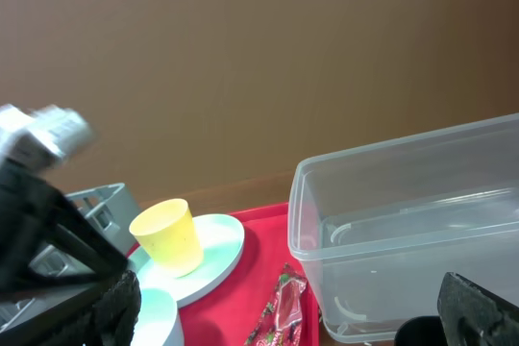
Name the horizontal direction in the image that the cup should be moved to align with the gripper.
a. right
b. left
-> a
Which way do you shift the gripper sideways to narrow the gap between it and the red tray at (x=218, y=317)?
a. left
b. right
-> a
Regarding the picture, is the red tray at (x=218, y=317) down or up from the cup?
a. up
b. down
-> b
